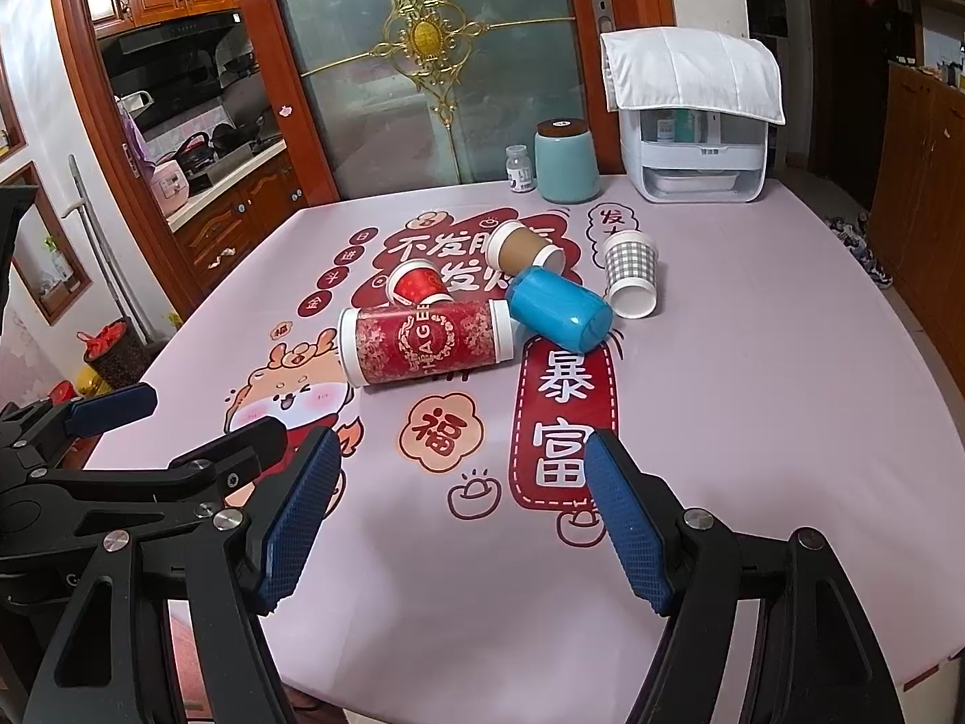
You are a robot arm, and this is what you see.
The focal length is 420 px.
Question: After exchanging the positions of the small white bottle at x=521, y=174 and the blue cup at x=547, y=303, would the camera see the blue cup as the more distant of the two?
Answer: yes

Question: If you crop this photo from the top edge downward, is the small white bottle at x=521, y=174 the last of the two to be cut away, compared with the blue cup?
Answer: no

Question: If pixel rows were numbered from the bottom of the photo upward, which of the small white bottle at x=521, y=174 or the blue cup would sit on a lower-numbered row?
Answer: the blue cup

